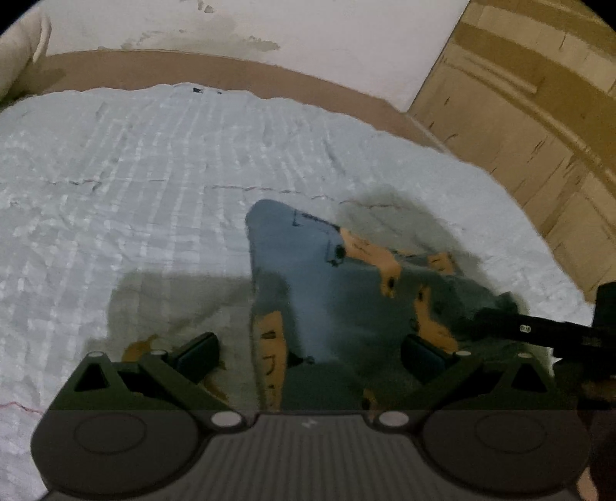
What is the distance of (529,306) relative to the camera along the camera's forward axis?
1.032ft

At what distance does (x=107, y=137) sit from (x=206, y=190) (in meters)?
0.157

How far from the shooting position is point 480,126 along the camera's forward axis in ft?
2.968

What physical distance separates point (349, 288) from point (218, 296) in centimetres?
8.0

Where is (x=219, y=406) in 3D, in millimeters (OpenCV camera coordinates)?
(-25, 37, 65)

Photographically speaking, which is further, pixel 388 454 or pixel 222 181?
pixel 222 181

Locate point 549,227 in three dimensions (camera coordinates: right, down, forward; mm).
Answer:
(746, -118, 671)

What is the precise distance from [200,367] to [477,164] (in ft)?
3.805

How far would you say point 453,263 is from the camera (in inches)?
10.61

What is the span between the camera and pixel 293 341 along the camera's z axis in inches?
5.46

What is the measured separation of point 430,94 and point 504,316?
1.386 m

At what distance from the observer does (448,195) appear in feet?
1.456

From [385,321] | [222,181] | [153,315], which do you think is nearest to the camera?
[153,315]

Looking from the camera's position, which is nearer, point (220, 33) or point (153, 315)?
point (153, 315)

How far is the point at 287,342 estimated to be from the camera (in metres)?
0.139

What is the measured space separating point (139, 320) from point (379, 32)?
4.668 feet

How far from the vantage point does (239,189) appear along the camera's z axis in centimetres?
25.5

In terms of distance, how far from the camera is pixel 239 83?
664 millimetres

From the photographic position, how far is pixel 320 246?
17.7cm

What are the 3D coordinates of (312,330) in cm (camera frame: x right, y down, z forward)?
(0.0, 3.4, 14.5)

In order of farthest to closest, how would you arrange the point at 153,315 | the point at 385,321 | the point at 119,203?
the point at 119,203 → the point at 385,321 → the point at 153,315

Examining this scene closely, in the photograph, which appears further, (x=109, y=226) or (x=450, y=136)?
(x=450, y=136)

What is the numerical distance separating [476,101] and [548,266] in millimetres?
828
